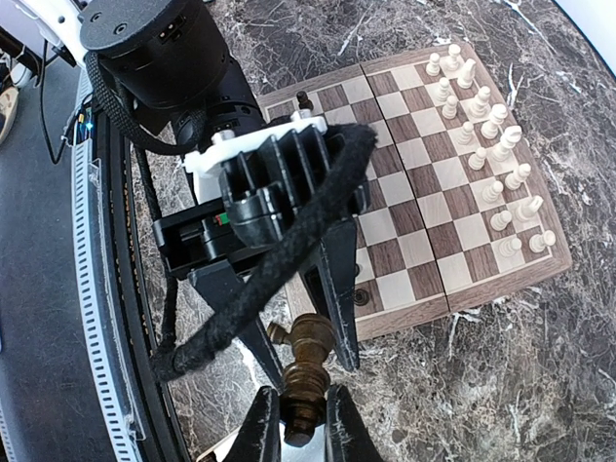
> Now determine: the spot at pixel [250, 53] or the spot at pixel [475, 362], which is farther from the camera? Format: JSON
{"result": "spot at pixel [250, 53]"}
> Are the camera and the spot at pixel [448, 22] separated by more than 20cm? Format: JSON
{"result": true}
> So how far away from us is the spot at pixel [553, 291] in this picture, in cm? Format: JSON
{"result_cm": 28.2}
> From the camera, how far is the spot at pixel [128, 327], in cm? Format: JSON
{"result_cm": 37.3}
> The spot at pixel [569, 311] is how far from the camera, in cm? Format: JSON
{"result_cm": 27.3}
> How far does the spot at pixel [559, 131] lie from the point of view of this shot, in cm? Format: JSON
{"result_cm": 31.3}
